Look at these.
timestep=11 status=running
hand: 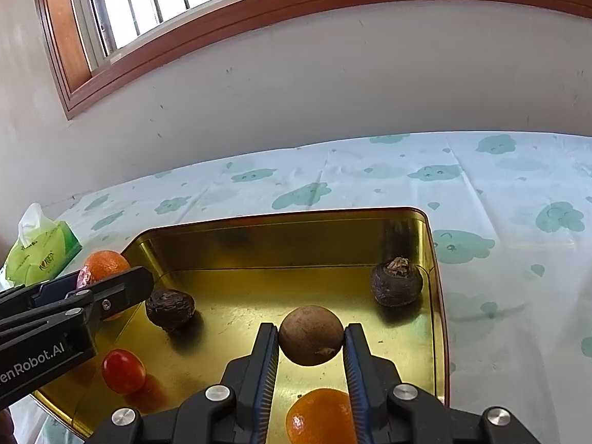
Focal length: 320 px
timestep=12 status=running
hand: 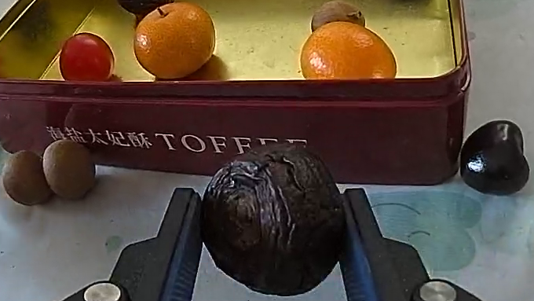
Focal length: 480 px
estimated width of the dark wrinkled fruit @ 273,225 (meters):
0.03
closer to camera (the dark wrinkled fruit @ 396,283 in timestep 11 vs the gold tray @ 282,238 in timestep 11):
dark wrinkled fruit
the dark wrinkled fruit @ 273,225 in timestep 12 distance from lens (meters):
0.10
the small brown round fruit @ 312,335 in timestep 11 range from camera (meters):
0.11
